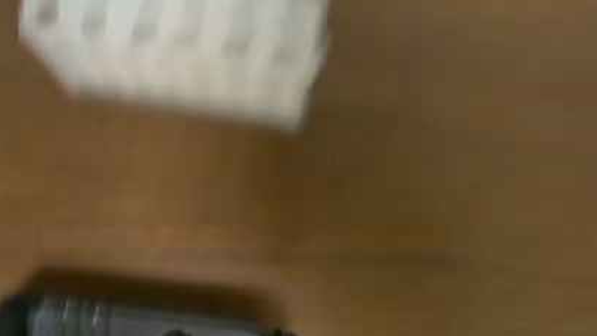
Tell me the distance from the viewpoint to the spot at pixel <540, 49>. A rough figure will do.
around 41 centimeters

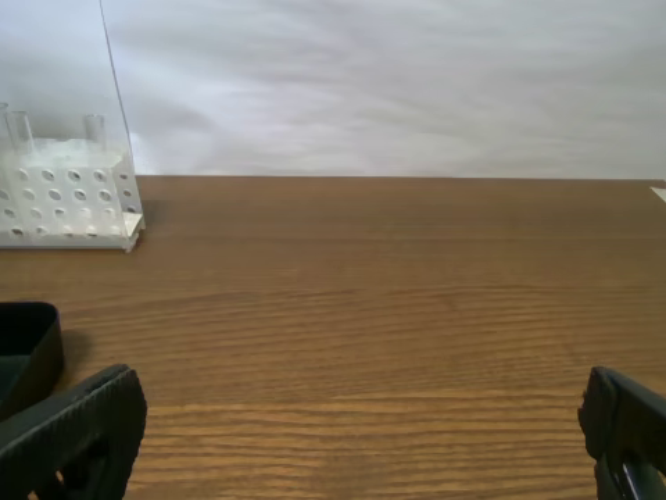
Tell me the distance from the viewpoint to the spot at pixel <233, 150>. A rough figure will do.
around 61 centimeters

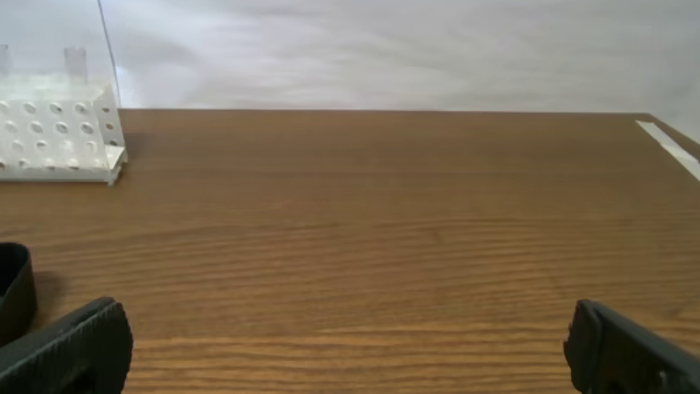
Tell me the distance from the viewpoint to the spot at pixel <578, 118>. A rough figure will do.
around 67 centimeters

